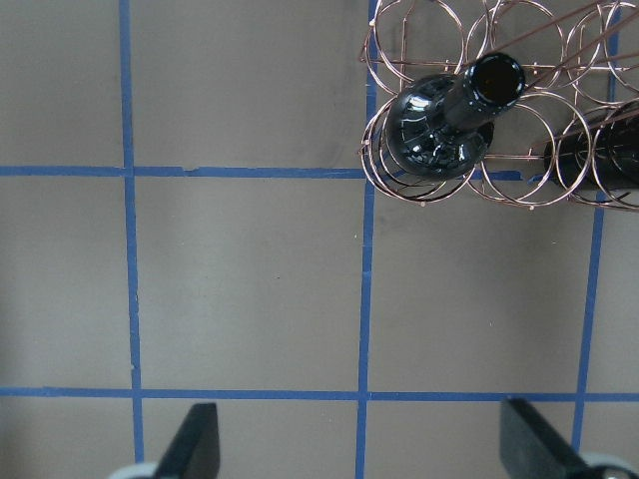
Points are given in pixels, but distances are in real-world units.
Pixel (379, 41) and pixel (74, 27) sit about 29.8 centimeters from each other.
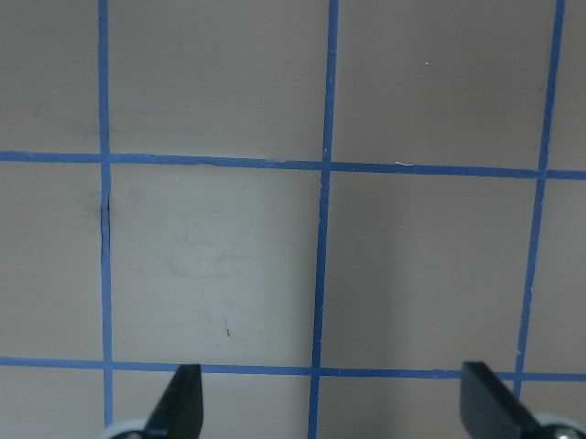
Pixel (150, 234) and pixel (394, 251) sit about 27.3 centimeters from each other.
